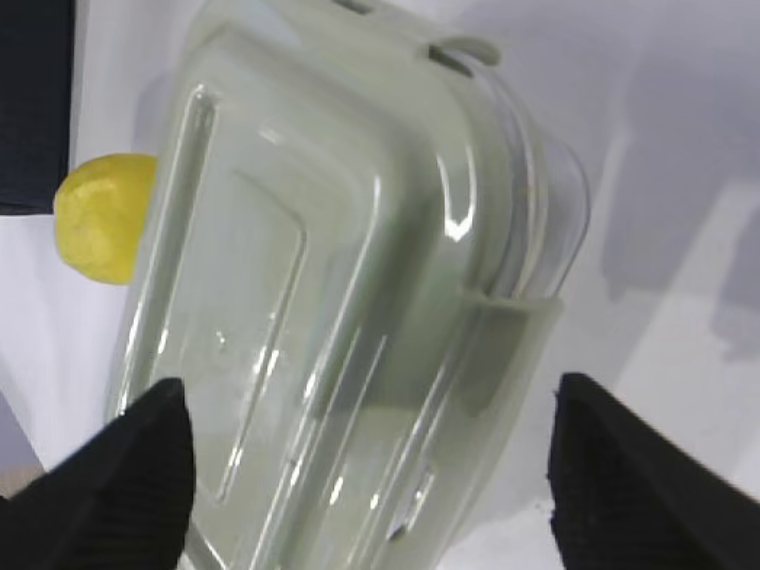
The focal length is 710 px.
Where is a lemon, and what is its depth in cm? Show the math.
Pixel: (100, 202)
Edges: (84, 274), (112, 154)
Size in the image = √((112 − 84)² + (274 − 154)²) = 123 px
Actual size ≈ 4.4 cm
Distance from the camera = focal length × actual size ÷ size in the image = 710 × 4.4 ÷ 123 = 25.4 cm
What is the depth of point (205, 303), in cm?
16.0
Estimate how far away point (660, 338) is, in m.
0.152
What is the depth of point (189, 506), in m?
0.118
